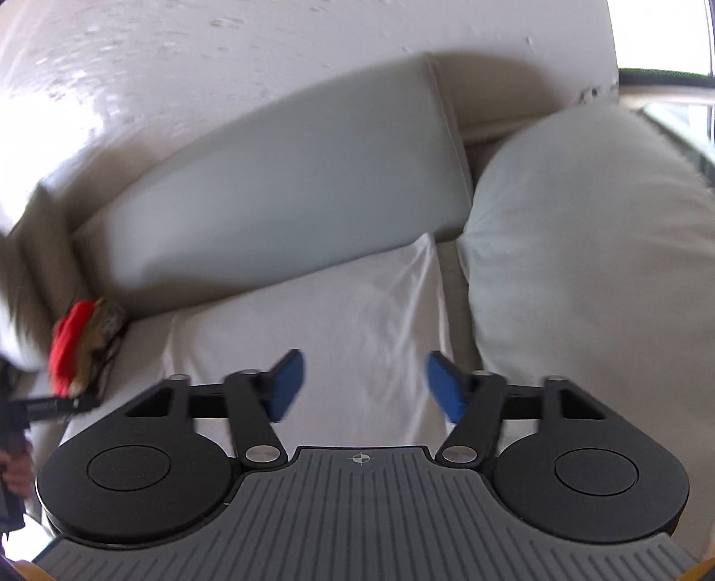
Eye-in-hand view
- Find out if the grey back cushion at pixel (276, 187) is farther than 900 mm from the camera
Reply YES or NO.
- NO
- Find out if the large pale cushion at pixel (581, 268) is farther than 200 mm from the camera
Reply YES or NO.
- YES
- Find out if point (330, 307) is farther than 600 mm from the camera
Reply YES or NO.
- NO
- Find out if point (189, 352) is farther than 300 mm from the camera
Reply YES or NO.
- YES
